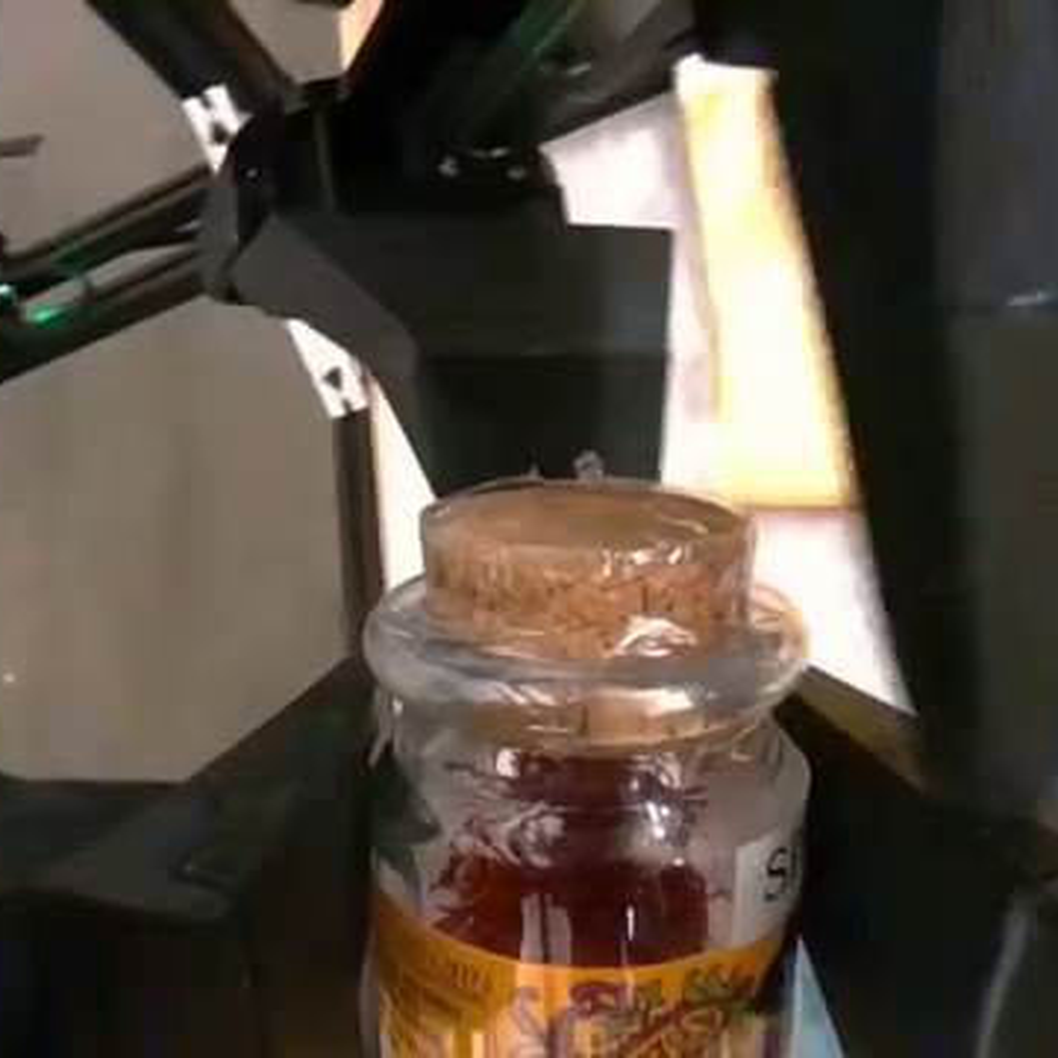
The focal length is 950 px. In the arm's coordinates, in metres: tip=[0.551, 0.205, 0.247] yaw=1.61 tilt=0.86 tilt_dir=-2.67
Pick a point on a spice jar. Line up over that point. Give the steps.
Spice jar: pixel (586, 656)
Where the gripper would land: (580, 692)
Error right in the picture ≈ 0.013 m
Error up in the picture ≈ -0.005 m (as if seen from straight overhead; perspective puts the point's pixel above the landing spot)
Picture right, in the arm's axes = (cos(yaw), sin(yaw)) = (cos(1.61), sin(1.61)) = (-0.039, 0.999)
Picture up, in the arm's axes = (-sin(yaw), cos(yaw)) = (-0.999, -0.039)
Move = error right × picture right + error up × picture up = 0.013 × (-0.039, 0.999) + (-0.005) × (-0.999, -0.039) = (0.004, 0.013) m
Goal = tip + move = (0.551, 0.205) + (0.004, 0.013) = (0.555, 0.218) m
Distance to move = √(0.004² + 0.013²) = 0.014 m
Lined up before the move (within 0.02 m)? 0.014 < 0.02, so yes
